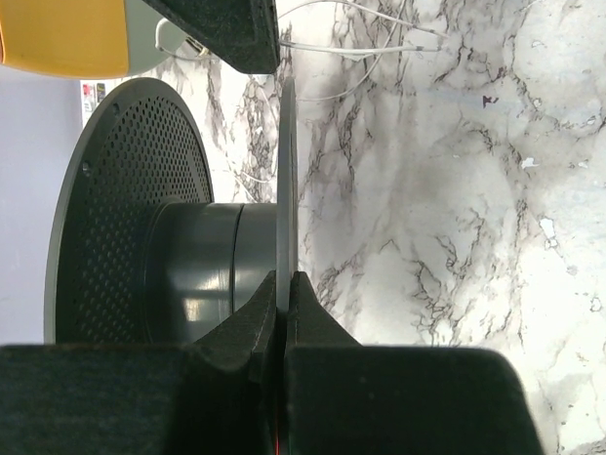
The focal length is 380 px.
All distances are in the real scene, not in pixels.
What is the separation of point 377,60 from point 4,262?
56.0cm

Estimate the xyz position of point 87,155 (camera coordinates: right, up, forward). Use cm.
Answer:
(-6.7, 2.2, 11.9)

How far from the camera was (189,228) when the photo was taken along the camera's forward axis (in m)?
0.166

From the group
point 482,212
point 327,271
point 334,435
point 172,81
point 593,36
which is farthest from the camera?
point 172,81

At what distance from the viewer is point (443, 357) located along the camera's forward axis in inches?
1.28

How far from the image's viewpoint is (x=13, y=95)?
0.477 metres

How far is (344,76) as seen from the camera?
294 mm

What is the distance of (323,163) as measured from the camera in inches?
12.70

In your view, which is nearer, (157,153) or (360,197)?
(157,153)

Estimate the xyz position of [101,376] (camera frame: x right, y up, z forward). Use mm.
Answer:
(-17, -12, 32)

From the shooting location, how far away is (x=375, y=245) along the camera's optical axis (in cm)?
31.1

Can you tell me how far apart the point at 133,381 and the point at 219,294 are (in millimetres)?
130

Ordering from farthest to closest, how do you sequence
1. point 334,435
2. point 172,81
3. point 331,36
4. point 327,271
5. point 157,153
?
point 172,81 > point 327,271 > point 331,36 > point 157,153 > point 334,435

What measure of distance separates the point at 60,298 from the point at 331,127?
0.246 metres

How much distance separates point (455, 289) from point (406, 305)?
4.3 cm

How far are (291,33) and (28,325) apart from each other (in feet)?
1.922

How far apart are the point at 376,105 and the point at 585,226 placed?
15.7 cm

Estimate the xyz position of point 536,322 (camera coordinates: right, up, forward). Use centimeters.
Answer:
(15.6, -6.3, 25.1)

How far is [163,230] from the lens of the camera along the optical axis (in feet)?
0.543

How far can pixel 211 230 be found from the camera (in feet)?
0.542

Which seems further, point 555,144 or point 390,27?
point 390,27

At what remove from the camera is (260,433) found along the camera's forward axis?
64 mm

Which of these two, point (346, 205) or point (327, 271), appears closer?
point (346, 205)
